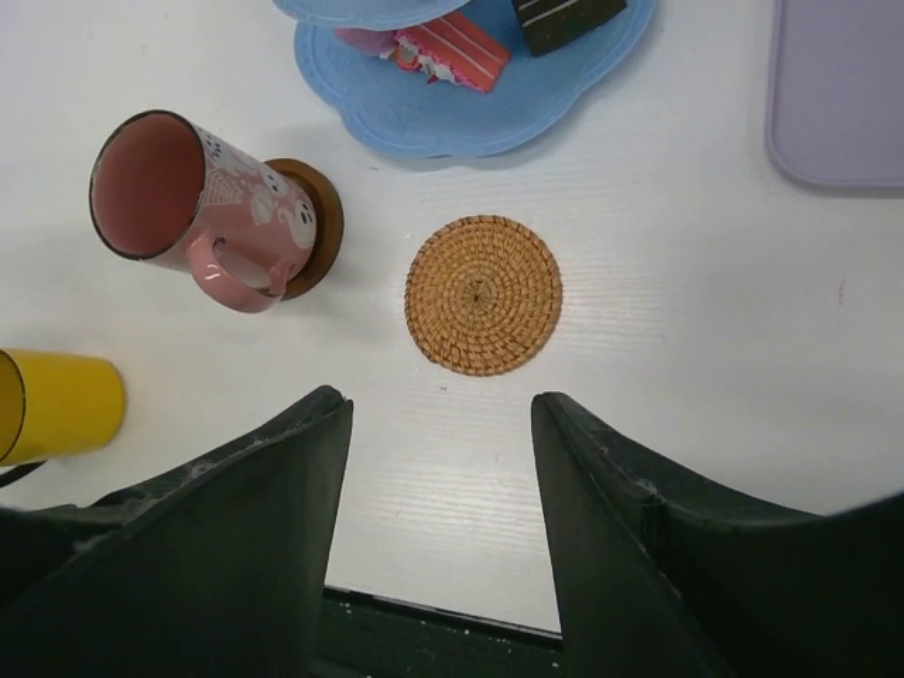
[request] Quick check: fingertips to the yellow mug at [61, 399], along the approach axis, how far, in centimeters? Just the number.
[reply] 14.4
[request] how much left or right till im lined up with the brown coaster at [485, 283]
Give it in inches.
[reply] 1.0 right
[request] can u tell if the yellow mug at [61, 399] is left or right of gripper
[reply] left
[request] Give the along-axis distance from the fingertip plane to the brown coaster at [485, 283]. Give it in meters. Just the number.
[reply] 0.180
